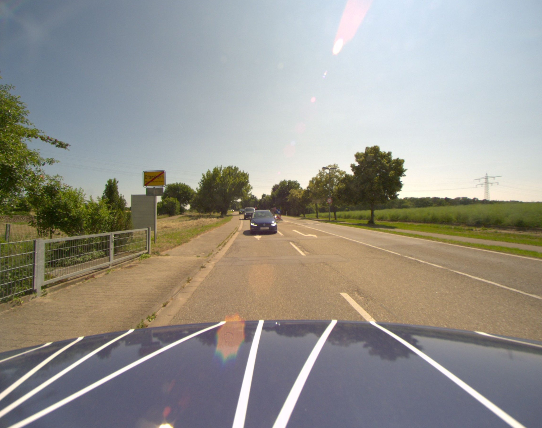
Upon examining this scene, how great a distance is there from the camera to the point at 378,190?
22.8 m

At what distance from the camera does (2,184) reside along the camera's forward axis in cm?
302

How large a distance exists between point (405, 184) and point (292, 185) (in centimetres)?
4116

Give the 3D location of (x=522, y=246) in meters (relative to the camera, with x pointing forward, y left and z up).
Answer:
(11.10, -12.17, -1.57)

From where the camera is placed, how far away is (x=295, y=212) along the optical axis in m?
59.9

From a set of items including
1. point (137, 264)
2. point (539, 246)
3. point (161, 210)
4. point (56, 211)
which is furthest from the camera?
point (161, 210)

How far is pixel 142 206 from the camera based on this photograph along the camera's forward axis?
430 inches

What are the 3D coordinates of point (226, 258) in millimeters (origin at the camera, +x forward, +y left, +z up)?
(7715, 1617, -1585)

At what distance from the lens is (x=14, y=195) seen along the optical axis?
3.04m

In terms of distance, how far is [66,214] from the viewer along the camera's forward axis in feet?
18.0

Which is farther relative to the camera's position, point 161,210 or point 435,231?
point 161,210

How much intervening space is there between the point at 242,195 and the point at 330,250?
4795 cm

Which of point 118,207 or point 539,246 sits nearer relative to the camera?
point 118,207

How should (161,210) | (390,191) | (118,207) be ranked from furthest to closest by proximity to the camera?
(161,210) → (390,191) → (118,207)

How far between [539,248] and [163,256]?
643 inches

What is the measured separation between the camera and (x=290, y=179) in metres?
66.6

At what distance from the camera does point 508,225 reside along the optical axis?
18548mm

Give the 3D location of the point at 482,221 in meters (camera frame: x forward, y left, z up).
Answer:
(18.79, -17.52, -0.60)

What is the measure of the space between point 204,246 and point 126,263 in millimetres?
4012

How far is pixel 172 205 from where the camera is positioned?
68106mm

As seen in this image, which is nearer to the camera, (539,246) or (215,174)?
(539,246)

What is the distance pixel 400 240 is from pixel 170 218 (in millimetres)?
62575

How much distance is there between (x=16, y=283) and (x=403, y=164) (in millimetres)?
27704
